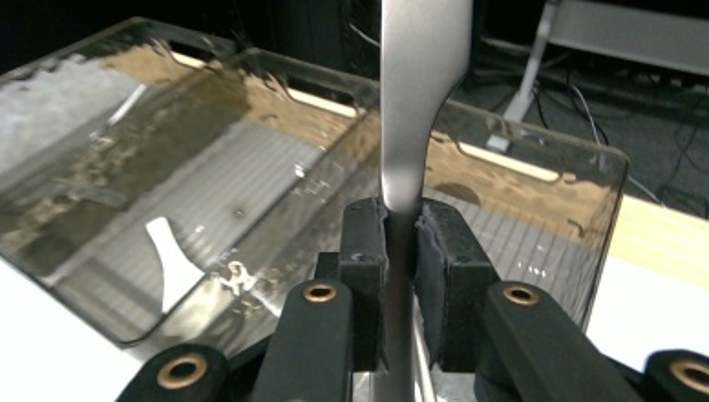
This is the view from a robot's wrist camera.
larger camera distance the flat metal utensil handle at <423, 83> or point <488, 165>:
Point <488, 165>.
farther target (point <446, 50>, point <613, 92>):
Point <613, 92>.
point <148, 132> distance from lens:
334 millimeters.
3D distance between the flat metal utensil handle at <423, 83> and point <148, 132>:
312 millimeters.
range offset point <539, 227> behind point <428, 84>:
229 millimeters.
